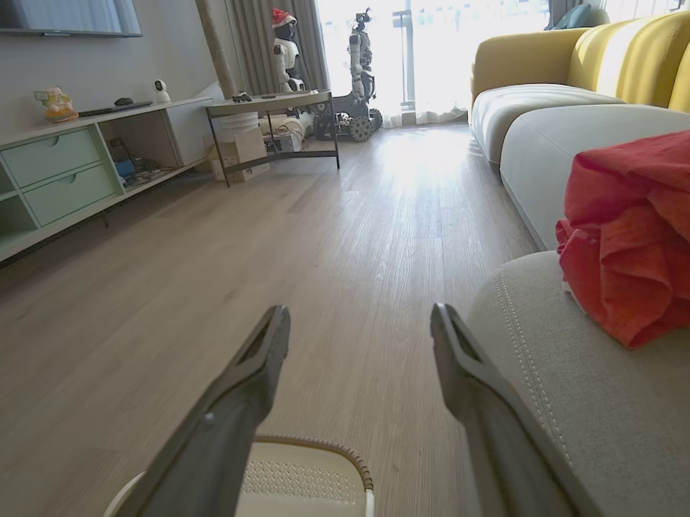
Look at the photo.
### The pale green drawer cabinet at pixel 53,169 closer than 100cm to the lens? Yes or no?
No

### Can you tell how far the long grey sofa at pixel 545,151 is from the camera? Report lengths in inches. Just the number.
39.5

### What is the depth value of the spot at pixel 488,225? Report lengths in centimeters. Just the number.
134.6

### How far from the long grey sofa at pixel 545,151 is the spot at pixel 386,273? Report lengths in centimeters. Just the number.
58.5

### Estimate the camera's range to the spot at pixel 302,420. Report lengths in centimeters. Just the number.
69.1

